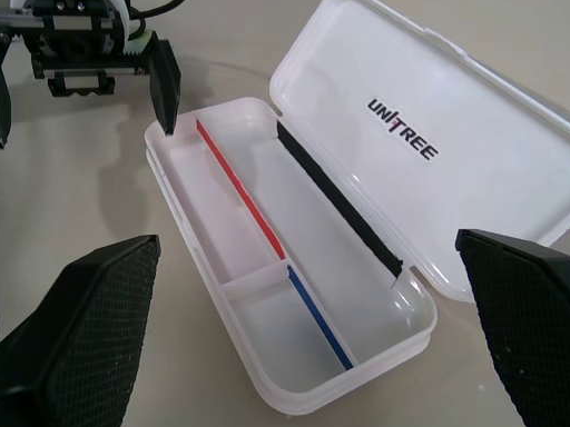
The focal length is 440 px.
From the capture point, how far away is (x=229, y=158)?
0.301 meters

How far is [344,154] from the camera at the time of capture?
10.68 inches

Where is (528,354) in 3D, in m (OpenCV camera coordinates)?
(0.042, 0.024, 0.075)

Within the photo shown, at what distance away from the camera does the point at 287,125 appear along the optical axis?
0.300m

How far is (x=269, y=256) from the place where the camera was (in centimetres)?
24.9

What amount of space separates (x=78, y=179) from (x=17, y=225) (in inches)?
1.90

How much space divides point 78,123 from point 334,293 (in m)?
0.242

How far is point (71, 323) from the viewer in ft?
0.204

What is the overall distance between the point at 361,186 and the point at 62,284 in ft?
0.680

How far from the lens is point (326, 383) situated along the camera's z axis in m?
0.186

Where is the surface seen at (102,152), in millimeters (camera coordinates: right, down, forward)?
(-131, -44, 313)

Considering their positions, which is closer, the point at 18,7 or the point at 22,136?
the point at 18,7

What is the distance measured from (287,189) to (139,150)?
116 millimetres

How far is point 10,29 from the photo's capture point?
0.759 ft

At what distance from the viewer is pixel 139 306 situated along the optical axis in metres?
0.088

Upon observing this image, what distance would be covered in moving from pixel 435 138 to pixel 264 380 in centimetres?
14.9

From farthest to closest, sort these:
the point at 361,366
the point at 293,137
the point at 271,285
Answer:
1. the point at 293,137
2. the point at 271,285
3. the point at 361,366

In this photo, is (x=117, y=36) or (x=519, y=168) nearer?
(x=519, y=168)

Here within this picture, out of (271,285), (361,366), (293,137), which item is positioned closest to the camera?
(361,366)

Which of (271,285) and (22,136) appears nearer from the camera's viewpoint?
(271,285)

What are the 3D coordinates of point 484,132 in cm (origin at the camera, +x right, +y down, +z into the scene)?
(9.8, -4.0, 21.7)

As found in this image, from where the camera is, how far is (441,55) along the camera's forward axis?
0.239 metres

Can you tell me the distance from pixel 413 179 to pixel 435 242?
3.7cm
